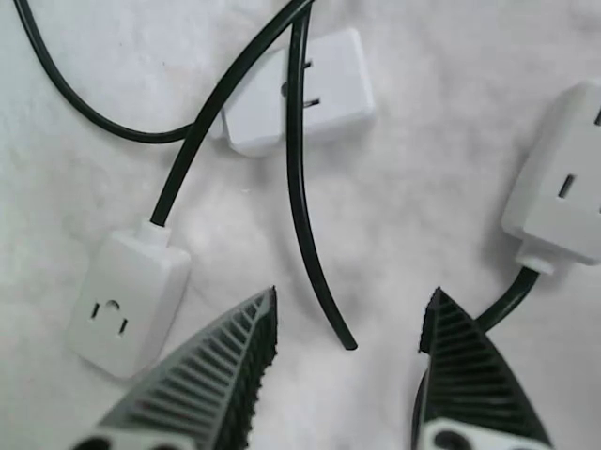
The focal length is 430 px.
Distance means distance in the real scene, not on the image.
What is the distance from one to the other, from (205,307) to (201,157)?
0.05 meters

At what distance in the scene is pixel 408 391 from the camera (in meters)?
0.14

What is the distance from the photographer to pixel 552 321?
5.13 inches

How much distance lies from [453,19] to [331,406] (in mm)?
128

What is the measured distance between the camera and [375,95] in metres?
0.13

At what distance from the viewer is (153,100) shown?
5.63 inches

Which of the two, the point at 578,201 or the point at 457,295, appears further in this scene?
the point at 457,295

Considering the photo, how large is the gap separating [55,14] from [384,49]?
0.11 metres

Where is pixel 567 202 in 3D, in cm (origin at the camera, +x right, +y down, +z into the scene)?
(7.2, -0.5, 11.3)

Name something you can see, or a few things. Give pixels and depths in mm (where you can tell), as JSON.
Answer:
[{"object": "loose black cord", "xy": [314, 263]}, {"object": "white rectangular outlet socket", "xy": [127, 299], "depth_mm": 132}]

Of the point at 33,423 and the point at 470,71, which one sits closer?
the point at 470,71

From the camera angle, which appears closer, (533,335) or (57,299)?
(533,335)

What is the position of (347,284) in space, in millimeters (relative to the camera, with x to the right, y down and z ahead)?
(18, 21, 139)

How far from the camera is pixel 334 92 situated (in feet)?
0.38

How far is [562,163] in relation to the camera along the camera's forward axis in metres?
0.11

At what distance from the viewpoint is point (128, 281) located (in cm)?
13.1

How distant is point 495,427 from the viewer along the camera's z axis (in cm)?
8.2

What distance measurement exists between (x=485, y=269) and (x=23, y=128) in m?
0.16
